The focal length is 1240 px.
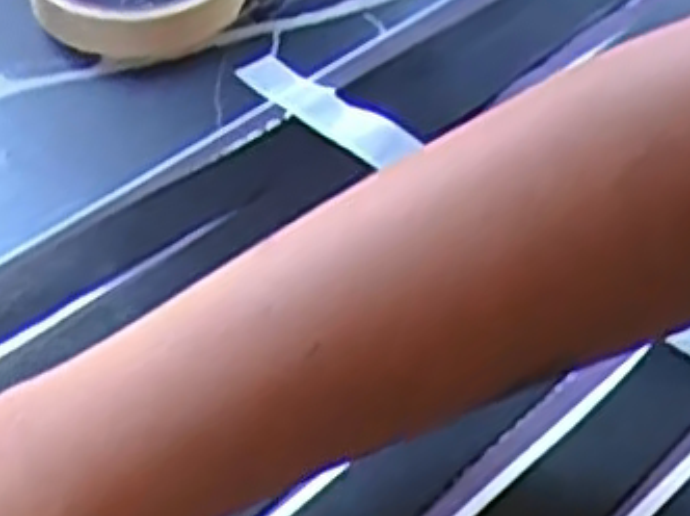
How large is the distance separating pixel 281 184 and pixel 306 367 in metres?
0.167

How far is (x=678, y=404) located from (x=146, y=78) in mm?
240

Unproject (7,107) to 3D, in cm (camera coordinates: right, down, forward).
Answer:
(-13.0, -5.8, 47.2)

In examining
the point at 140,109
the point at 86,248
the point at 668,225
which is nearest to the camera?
the point at 668,225

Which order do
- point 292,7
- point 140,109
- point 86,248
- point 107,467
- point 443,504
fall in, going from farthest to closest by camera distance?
1. point 292,7
2. point 140,109
3. point 86,248
4. point 443,504
5. point 107,467

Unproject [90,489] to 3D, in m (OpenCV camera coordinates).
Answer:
(-0.056, 0.051, 0.271)

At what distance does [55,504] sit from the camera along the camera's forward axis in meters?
0.269

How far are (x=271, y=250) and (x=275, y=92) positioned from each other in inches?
7.63

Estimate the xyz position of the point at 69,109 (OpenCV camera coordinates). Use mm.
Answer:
(-106, -57, 473)

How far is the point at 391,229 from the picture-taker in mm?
291

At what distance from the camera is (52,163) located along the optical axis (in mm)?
451

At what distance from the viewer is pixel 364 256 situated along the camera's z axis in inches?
11.43

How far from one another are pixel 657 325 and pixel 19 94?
0.894ft

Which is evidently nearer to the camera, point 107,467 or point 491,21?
point 107,467

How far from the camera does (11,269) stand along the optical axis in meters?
0.411

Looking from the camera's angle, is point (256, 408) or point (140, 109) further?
point (140, 109)

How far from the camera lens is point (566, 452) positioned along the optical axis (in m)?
0.364

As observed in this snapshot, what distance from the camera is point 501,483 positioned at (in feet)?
1.160

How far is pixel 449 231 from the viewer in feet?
0.972

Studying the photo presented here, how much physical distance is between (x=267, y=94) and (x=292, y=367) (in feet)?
0.726

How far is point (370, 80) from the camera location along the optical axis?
489 mm
